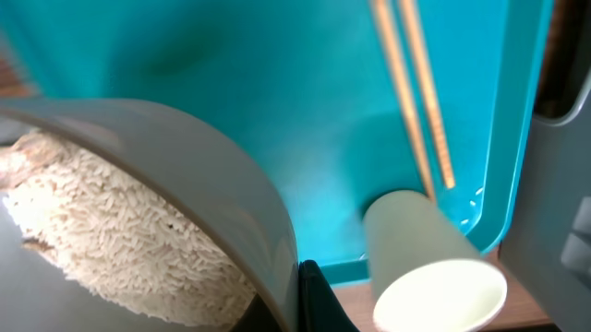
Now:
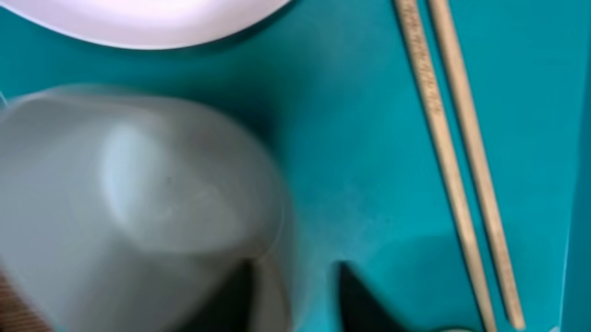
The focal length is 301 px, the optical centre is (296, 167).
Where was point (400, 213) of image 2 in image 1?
[352, 93]
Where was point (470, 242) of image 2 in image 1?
[411, 116]
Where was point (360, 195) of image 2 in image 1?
[319, 78]
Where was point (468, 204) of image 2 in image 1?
[408, 84]
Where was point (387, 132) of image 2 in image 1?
[338, 21]
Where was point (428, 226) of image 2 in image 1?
[375, 104]
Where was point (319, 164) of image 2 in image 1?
[283, 52]
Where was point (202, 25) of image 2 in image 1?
out of view
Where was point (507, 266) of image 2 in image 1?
[439, 136]
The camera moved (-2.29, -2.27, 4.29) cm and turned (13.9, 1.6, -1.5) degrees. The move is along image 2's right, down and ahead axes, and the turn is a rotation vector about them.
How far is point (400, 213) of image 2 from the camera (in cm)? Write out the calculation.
Match in image 1: (352, 93)
Lens distortion: small
With the camera's turn undone = (352, 93) rotated by (-13.9, -1.6, 1.5) degrees = (343, 169)
Shift in x = 343 - 400 = -57 px
Pixels from centre = 343 - 296 = 47 px
Depth = (focal length * move right - pixels from centre * move ahead) / shift = (301 * (-2.29) - 47 * 4.29) / (-57) = (-689.29 - 201.63) / (-57) = -890.92 / (-57) = 15.6 cm
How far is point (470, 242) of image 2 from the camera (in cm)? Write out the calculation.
Match in image 1: (411, 116)
Lens distortion: small
With the camera's turn undone = (411, 116) rotated by (-13.9, -1.6, 1.5) degrees = (401, 193)
Shift in x = 401 - 470 = -69 px
Pixels from centre = 401 - 296 = 105 px
Depth = (focal length * move right - pixels from centre * move ahead) / shift = (301 * (-2.29) - 105 * 4.29) / (-69) = (-689.29 - 450.45) / (-69) = -1139.74 / (-69) = 16.5 cm
